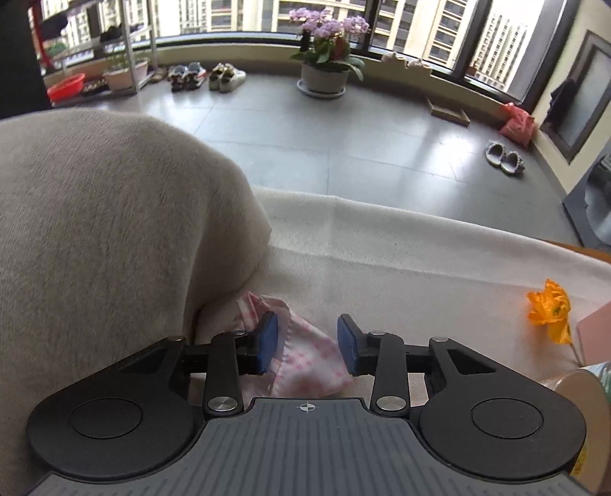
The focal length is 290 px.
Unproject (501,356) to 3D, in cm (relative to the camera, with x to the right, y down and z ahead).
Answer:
(14.9, 8.1, 16.8)

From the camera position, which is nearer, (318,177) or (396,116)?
(318,177)

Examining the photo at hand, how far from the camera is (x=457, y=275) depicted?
0.670 ft

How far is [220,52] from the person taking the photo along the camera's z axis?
144.0 cm

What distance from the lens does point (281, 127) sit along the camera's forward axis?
1218 millimetres

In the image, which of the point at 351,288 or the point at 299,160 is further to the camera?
the point at 299,160

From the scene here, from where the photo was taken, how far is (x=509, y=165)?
4.225 feet

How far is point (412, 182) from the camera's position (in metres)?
1.101

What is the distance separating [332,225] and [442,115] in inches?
69.00

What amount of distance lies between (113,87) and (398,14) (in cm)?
190.4

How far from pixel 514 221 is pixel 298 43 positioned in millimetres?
1564

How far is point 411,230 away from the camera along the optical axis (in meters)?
0.223

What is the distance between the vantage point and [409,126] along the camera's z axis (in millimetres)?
1377

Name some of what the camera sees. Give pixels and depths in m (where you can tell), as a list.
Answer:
- large beige plush blanket [107, 229]
- counter [401, 260]: 0.208 m
- small pink-and-white checked fabric pouch [306, 363]: 0.136 m

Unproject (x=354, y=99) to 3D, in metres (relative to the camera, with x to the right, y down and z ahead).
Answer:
(0.281, -0.868, 1.460)

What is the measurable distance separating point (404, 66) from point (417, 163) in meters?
0.832

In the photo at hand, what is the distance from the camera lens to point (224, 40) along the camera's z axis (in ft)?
4.652

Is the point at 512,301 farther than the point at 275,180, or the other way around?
the point at 275,180
